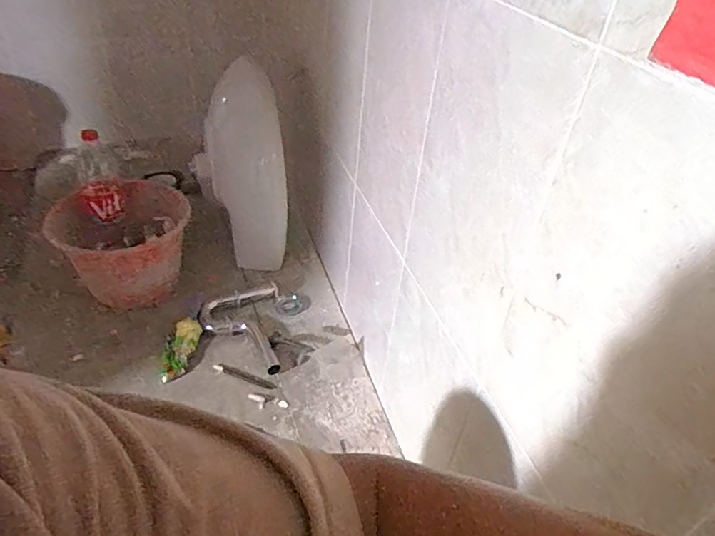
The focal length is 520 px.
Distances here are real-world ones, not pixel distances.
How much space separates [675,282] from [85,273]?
3.561ft

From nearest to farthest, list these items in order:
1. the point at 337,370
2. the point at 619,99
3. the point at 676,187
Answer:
the point at 676,187
the point at 619,99
the point at 337,370

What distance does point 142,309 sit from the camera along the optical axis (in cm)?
116.4

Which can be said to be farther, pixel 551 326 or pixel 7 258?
pixel 7 258

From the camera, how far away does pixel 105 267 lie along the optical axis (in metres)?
1.093

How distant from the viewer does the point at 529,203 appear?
19.29 inches

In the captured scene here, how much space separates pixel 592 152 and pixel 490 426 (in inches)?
14.31

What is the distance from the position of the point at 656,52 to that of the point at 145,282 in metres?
1.052

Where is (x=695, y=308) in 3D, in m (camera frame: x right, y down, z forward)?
(0.227, 0.028, 0.348)

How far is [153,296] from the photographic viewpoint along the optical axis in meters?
1.155

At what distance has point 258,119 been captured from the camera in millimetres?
1162

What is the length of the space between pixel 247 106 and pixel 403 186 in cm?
52.5

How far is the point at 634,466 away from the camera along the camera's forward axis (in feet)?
1.389

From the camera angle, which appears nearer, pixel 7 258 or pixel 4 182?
pixel 7 258

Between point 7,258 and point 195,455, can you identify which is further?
point 7,258

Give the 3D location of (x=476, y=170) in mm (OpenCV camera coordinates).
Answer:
(133, -109, 578)

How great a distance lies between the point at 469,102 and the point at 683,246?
29.9cm

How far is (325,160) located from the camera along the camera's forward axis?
120.0cm

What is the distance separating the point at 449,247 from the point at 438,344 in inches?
5.92

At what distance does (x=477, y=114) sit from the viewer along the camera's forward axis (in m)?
0.567

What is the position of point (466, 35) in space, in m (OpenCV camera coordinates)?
(0.119, -0.255, 0.565)

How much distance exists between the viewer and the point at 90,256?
1075mm

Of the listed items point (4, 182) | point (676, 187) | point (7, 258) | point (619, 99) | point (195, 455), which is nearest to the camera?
point (195, 455)
